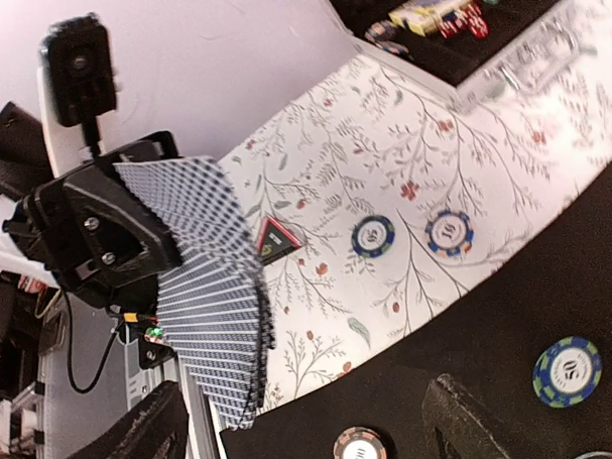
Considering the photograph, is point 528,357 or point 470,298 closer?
point 528,357

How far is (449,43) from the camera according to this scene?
1.064ft

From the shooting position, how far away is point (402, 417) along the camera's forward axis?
0.209m

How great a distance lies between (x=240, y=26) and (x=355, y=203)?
299 millimetres

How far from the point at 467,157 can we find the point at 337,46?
29.0cm

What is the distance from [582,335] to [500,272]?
75mm

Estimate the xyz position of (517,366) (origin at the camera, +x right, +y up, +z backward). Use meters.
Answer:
(0.138, -0.090, -0.182)

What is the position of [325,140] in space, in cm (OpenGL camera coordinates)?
(2.2, 10.0, -37.8)

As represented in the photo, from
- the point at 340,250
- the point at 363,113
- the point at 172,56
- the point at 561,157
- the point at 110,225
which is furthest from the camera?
the point at 172,56

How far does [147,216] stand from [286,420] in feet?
0.701

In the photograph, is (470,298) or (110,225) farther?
(470,298)

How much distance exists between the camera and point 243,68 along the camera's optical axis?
0.452 m

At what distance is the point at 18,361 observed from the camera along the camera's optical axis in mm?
2134

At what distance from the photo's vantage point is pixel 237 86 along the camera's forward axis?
0.470 metres

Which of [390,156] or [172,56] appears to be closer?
[390,156]

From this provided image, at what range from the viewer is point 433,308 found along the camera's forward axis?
236mm

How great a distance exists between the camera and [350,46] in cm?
44.4

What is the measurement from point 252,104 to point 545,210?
1.386 ft

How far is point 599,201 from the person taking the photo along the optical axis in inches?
7.32

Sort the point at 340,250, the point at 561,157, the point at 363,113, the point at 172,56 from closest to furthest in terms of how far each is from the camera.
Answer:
the point at 561,157 < the point at 340,250 < the point at 363,113 < the point at 172,56

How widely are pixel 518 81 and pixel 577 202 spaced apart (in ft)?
0.420

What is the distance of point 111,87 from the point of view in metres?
0.144

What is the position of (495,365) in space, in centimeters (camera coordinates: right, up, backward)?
(12.5, -9.0, -19.1)
